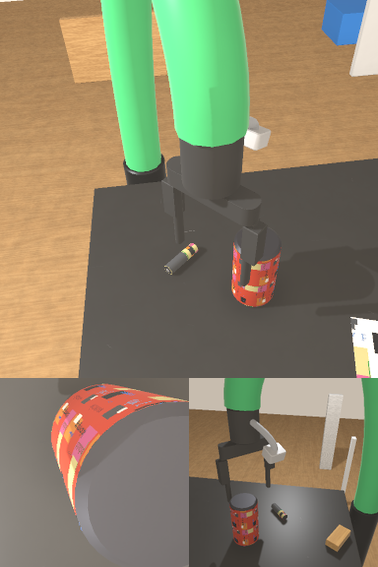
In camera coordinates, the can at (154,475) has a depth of 0.126 m.
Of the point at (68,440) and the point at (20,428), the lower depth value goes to the point at (68,440).
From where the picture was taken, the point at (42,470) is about 0.244 m away.
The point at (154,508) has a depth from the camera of 0.130 m.
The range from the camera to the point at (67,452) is 0.156 m.
